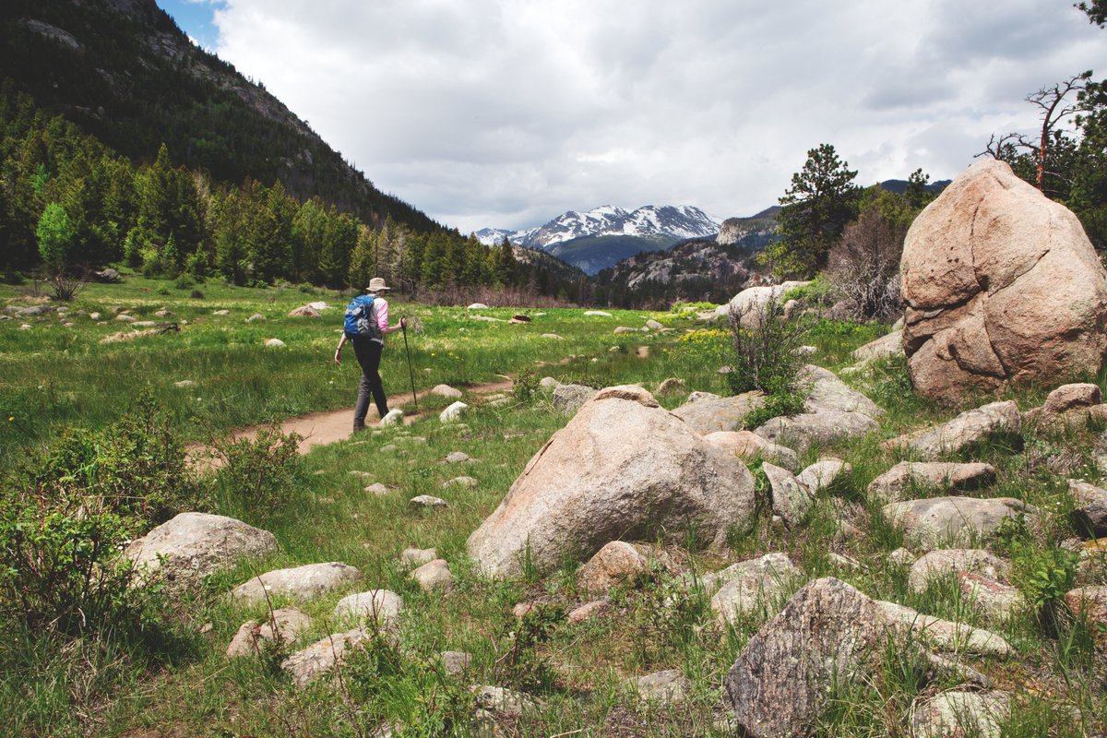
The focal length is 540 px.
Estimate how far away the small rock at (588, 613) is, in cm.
351.4
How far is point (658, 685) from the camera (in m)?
2.69
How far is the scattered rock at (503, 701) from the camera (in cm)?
252.1
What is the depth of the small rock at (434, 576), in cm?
423.4
